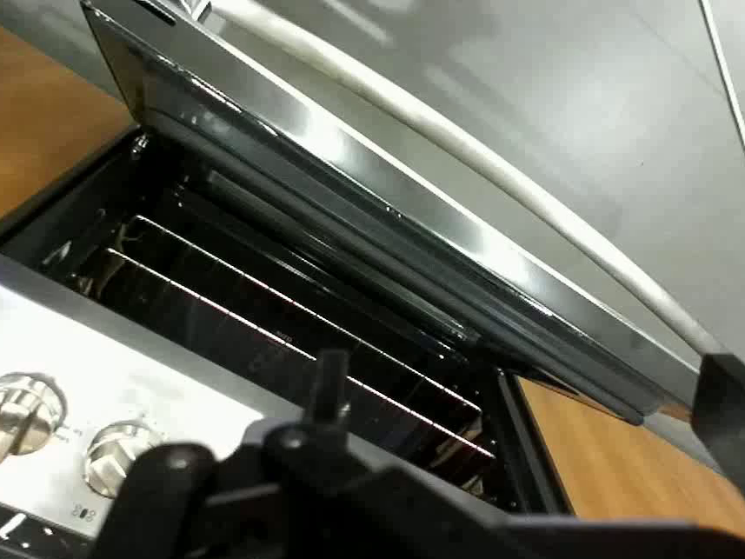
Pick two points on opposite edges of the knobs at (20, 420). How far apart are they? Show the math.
True size ≈ 5.3 cm
Edges: (6, 374), (31, 453)
Size in the image = √((31 - 6)² + (453 - 374)²) = 83 px
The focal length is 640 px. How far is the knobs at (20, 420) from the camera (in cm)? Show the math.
Depth = focal length × true size / size in the image = 640 × 5.3 / 83 = 40.9 cm
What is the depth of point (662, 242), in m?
1.435
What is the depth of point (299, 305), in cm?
72.9
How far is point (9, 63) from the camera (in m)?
0.941
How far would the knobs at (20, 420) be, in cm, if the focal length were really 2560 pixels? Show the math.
Depth = focal length × true size / size in the image = 2560 × 5.3 / 83 = 163.5 cm
